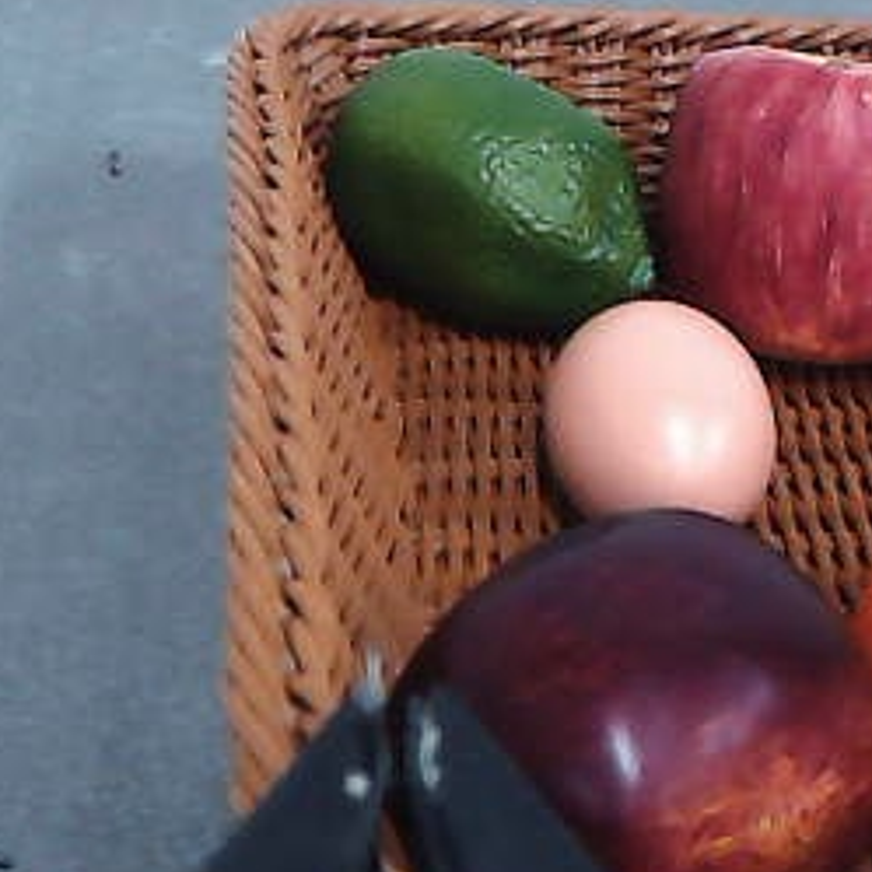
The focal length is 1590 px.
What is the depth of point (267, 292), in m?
0.286
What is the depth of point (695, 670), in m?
0.203
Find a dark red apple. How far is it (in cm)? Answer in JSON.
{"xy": [653, 660], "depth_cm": 20.4}
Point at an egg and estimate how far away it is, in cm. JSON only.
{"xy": [660, 404], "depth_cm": 29.1}
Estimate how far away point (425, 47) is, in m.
0.406
